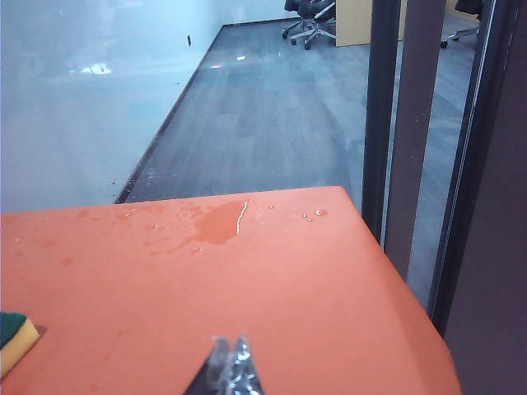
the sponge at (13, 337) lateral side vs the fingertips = left
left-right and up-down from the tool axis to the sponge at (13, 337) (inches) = 7.8 to the left, 6.8 down
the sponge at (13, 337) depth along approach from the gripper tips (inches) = 5.1
